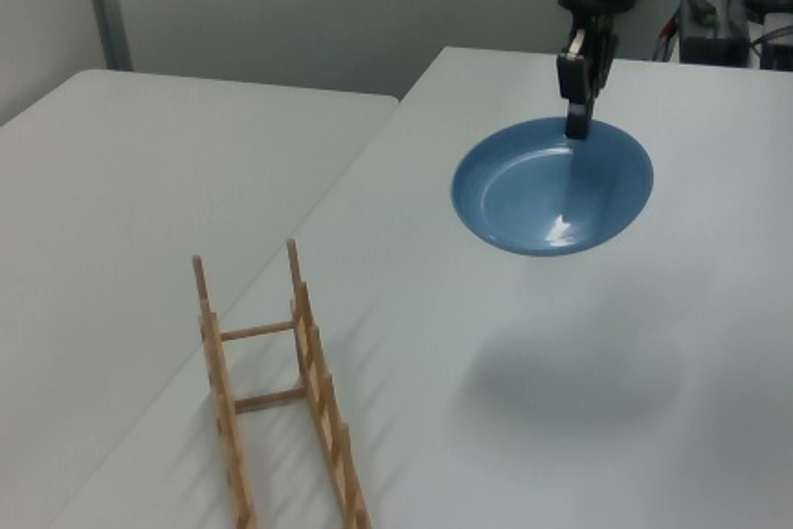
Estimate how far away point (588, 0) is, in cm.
106.9
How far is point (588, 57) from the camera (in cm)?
110.0
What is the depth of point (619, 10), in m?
1.074
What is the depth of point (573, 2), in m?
1.078
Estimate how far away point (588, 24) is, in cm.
107.8
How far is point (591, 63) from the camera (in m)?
1.109
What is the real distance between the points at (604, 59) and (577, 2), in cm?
7.7
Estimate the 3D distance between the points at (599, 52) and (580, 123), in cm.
7.6
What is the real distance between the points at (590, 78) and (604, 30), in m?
0.049
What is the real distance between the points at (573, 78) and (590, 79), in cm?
3.5
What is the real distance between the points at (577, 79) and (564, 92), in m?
0.027
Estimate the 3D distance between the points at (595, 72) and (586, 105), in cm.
3.9
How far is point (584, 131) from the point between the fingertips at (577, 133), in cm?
1.5
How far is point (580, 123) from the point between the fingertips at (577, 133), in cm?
2.3
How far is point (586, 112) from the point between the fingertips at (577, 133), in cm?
2.8
